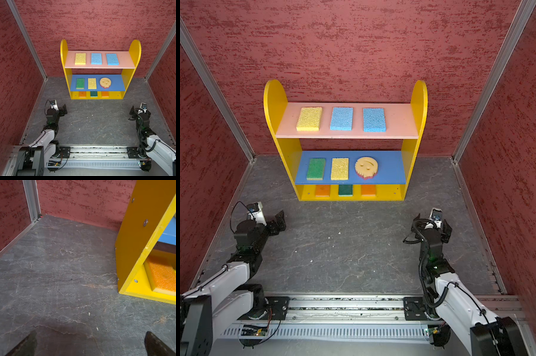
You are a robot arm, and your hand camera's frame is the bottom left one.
Please report the distance between the fingertips and the orange sponge at 164,278. In centimeters, please.

24.9 cm from the fingertips.

